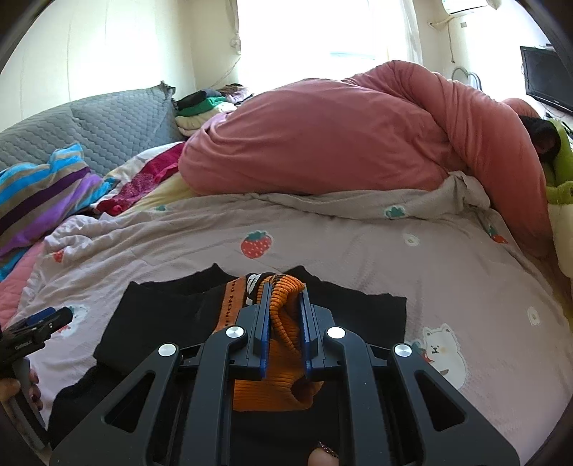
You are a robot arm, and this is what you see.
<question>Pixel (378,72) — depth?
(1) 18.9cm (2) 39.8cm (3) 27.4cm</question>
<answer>2</answer>
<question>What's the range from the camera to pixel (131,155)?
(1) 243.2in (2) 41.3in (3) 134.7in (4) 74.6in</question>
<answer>2</answer>
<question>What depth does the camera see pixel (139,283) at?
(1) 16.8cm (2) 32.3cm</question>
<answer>2</answer>
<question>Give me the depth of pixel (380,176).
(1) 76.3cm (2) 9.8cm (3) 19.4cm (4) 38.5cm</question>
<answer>4</answer>
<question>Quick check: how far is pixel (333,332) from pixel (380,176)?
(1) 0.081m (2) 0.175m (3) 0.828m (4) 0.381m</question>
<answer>4</answer>
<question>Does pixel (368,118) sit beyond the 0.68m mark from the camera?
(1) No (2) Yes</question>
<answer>1</answer>
